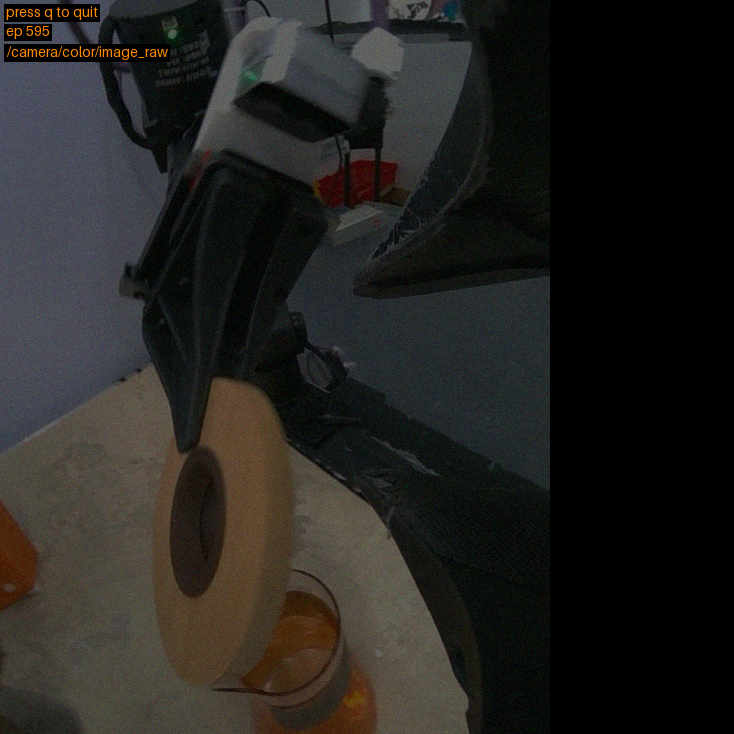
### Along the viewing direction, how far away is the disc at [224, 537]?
0.181 m

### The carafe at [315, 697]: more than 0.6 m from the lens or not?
No

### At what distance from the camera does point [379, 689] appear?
0.368 m

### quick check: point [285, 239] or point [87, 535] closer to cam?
Point [285, 239]

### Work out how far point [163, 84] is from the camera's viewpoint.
0.248 m

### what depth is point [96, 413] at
0.712 m

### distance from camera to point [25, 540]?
0.514 m

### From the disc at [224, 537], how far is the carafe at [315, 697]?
0.158 m

